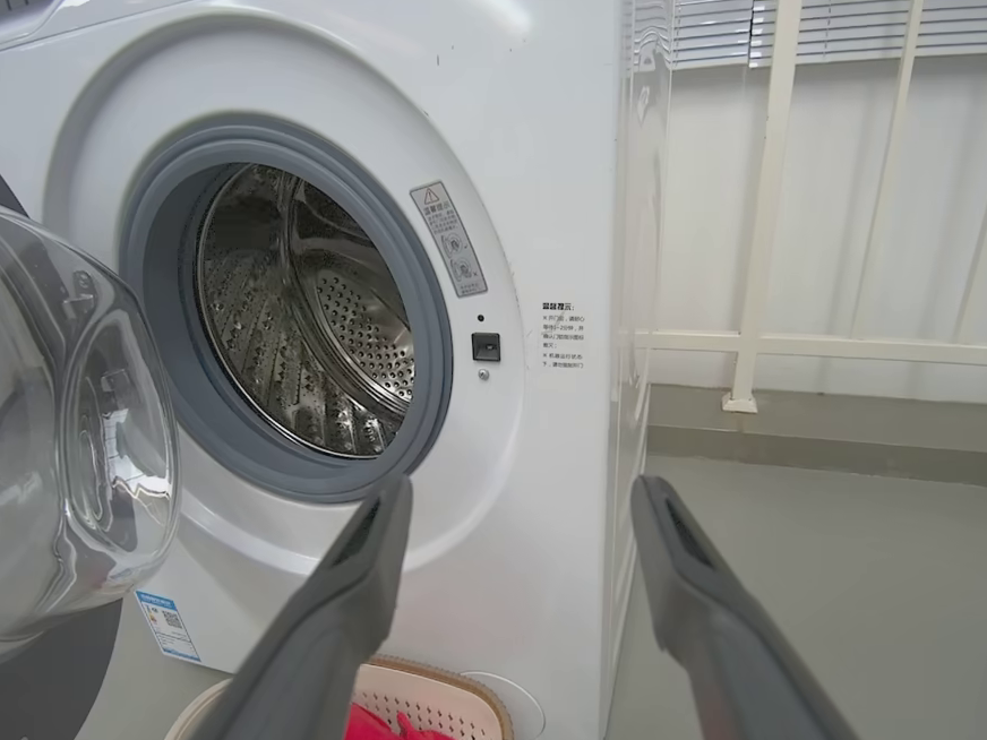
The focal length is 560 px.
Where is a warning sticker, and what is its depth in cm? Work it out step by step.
Pixel: (431, 199)
Edge pixels: (425, 185), (475, 293)
Apparent size = √((475 - 425)² + (293 - 185)²) = 119 px
Real size ≈ 8.1 cm
Distance from the camera = focal length · real size / apparent size = 560 · 8.1 / 119 = 38.1 cm
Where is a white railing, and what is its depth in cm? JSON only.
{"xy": [748, 343], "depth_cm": 124.1}
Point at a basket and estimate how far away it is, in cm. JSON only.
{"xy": [446, 703], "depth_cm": 55.8}
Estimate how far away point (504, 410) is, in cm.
44.4
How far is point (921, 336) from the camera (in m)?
1.231
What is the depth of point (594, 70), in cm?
31.3
